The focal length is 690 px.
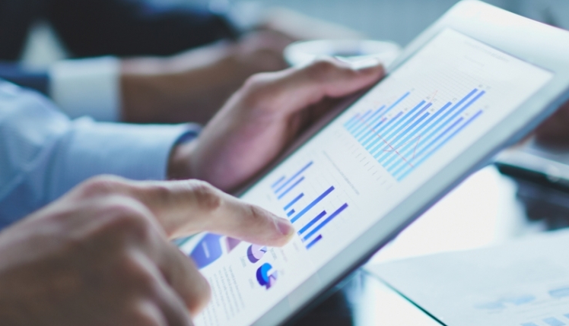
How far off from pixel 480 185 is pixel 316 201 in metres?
0.31

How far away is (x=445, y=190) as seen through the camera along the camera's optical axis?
34 cm

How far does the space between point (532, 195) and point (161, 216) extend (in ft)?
1.37

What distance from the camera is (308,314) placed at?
0.42 metres

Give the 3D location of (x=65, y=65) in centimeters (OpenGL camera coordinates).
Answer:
(-29, 13, -93)

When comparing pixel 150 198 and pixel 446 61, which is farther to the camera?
pixel 446 61

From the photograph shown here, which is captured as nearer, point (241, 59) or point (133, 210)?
point (133, 210)

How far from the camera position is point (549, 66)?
364 millimetres

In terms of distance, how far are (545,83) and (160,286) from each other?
0.71ft

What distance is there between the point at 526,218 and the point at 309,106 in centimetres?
21

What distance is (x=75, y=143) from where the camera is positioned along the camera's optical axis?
0.63 m

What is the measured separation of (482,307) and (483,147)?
0.11 m

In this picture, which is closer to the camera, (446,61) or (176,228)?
(176,228)

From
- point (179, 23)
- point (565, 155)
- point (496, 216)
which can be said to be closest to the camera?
point (496, 216)

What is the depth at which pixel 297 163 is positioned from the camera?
1.64 feet

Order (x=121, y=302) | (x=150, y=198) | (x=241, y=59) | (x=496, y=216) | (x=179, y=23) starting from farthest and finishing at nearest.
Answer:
(x=179, y=23), (x=241, y=59), (x=496, y=216), (x=150, y=198), (x=121, y=302)

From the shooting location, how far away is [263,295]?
0.35 metres

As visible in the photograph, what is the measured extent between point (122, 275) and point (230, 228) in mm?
77

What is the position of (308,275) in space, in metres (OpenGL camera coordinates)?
(0.01, -0.06, -0.34)

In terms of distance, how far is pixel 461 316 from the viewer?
395 millimetres

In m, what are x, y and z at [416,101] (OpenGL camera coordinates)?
(0.09, 0.04, -0.45)

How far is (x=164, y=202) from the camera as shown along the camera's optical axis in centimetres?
34

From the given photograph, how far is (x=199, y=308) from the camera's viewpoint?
0.32 metres
